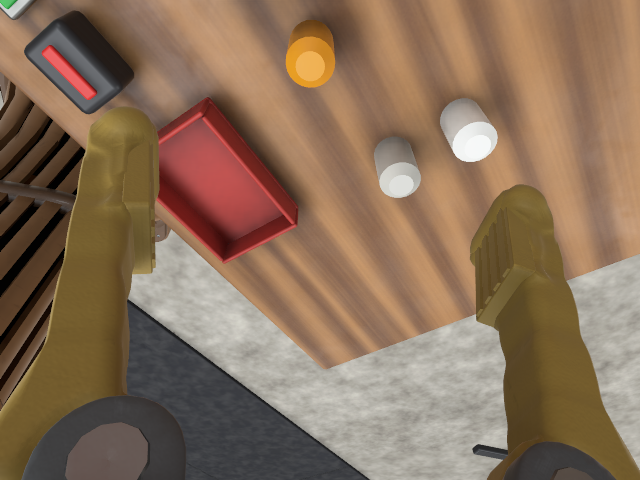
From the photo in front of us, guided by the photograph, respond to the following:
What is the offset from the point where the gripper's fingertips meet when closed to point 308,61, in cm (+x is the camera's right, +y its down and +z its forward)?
(-1.0, -9.6, 13.7)

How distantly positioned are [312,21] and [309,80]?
2.02 inches

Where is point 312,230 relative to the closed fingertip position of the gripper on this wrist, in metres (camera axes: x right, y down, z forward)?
(-0.010, 0.007, 0.287)

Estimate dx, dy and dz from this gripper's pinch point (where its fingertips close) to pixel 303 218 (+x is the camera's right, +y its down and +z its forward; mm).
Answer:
(-18, -4, 277)

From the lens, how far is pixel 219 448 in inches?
89.78

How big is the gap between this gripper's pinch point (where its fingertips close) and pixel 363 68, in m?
0.221

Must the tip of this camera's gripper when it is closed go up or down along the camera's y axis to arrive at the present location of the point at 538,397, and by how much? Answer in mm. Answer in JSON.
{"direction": "down", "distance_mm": 46}

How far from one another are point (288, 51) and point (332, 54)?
0.092ft

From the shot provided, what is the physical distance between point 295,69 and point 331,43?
3.3 centimetres

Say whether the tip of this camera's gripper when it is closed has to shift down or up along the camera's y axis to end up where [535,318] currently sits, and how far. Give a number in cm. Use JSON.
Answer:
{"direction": "down", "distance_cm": 3.4}

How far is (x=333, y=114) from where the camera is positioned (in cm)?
34.6

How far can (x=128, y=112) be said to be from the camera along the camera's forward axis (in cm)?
11.1

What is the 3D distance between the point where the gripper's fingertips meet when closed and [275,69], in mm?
222

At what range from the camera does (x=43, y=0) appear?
11.61 inches

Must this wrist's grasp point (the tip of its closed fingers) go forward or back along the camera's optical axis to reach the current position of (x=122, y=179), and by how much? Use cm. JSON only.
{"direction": "back", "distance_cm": 3.7}

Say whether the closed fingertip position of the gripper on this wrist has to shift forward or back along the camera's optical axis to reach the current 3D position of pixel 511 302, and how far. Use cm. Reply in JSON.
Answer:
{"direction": "back", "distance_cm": 2.6}

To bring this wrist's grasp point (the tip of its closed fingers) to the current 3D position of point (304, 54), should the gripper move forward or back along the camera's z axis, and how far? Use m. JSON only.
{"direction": "forward", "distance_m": 0.135}

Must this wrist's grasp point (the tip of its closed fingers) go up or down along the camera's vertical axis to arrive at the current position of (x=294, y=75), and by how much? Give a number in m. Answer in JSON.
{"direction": "up", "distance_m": 0.090}

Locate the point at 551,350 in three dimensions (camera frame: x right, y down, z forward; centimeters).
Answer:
(4.7, 2.2, 8.7)

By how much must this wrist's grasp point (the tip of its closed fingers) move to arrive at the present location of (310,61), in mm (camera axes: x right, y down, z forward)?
(-9, -96, 137)
